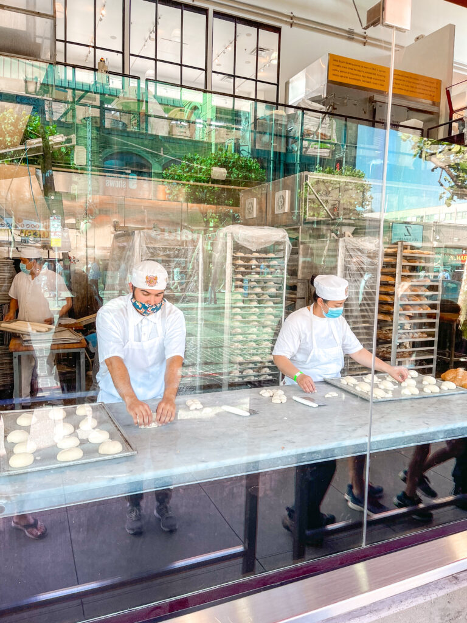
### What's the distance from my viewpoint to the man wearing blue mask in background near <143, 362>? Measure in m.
3.007

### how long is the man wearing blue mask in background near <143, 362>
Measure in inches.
57.3

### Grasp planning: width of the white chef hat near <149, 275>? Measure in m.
0.191

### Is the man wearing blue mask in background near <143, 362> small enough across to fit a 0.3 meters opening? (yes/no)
no

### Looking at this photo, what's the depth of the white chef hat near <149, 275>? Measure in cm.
285.6

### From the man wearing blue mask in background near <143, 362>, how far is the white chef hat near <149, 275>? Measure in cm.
50.3

